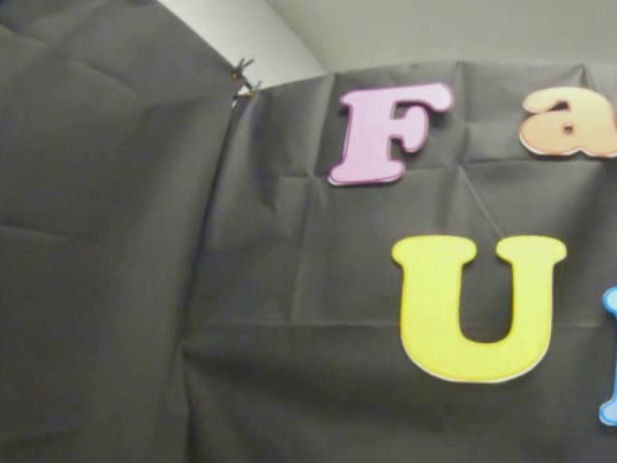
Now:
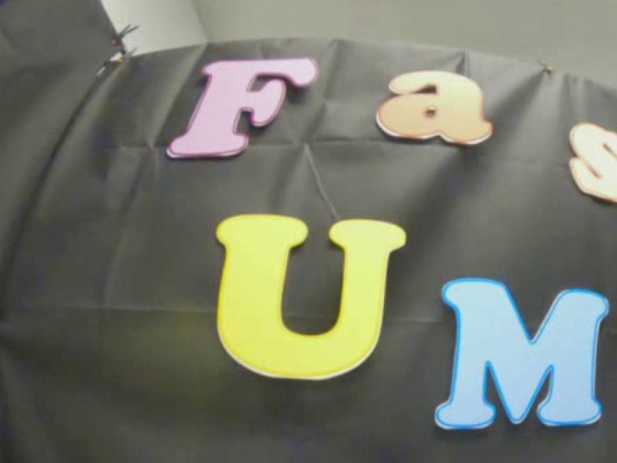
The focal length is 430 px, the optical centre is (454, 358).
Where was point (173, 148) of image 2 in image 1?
[334, 177]
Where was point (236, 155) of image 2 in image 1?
[396, 180]
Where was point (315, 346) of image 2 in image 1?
[493, 353]
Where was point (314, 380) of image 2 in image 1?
[492, 383]
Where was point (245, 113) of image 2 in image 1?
[395, 140]
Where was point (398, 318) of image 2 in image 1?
[564, 324]
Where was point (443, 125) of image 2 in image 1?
[583, 140]
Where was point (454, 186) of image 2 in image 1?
[604, 198]
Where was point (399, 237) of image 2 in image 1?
[561, 250]
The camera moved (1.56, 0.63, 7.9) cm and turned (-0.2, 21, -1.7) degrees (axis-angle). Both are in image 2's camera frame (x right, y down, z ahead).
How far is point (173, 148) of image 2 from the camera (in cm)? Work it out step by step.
Match in image 1: (334, 177)
Lens distortion: too large to triangulate
Depth by eye ≈ 66.2 cm
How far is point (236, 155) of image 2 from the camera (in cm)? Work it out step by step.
Match in image 1: (396, 180)
Lens distortion: too large to triangulate
Depth by eye ≈ 69.8 cm
